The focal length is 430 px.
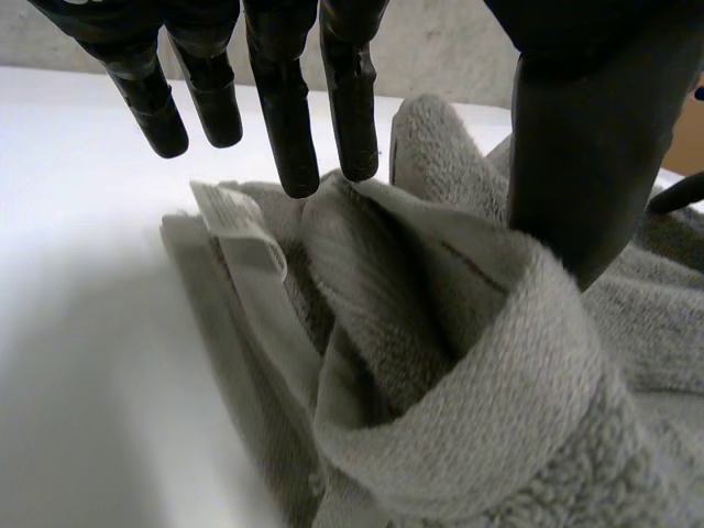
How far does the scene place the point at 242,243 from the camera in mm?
187

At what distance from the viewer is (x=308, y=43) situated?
0.63 m

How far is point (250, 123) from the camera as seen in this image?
438mm

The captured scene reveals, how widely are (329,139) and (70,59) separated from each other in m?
0.32

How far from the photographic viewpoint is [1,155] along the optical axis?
0.28m

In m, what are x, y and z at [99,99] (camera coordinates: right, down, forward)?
(-0.250, -0.166, 0.422)

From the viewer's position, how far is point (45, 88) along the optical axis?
424 mm

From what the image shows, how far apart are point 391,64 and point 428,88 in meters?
0.10

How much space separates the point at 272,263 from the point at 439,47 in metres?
0.72

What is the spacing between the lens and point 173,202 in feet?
0.86

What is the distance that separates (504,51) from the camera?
2.749 feet

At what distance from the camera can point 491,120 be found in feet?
2.59

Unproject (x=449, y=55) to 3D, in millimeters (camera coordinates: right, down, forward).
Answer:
(174, -384, 777)

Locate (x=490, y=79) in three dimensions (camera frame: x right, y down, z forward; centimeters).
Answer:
(27.4, -37.7, 86.0)

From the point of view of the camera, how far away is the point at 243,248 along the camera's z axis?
0.19 metres
